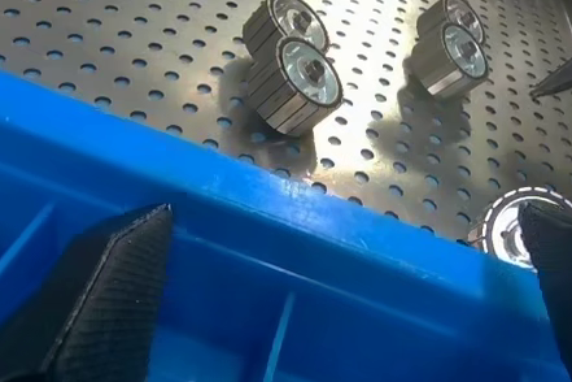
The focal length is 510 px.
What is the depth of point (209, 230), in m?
0.10
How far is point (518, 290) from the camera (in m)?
0.10
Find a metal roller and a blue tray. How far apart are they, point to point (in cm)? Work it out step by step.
Metal roller: pixel (295, 87), depth ≈ 20.1 cm
Blue tray: pixel (439, 346), depth ≈ 11.1 cm
Gap in the image plane ≈ 7.9 cm
Depth gap = 20.1 − 11.1 = 9.0 cm
Total distance = √(gap in the image plane² + depth gap²) = √(7.9² + 9.0²) = 12.0 cm
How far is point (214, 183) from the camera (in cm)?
10.2
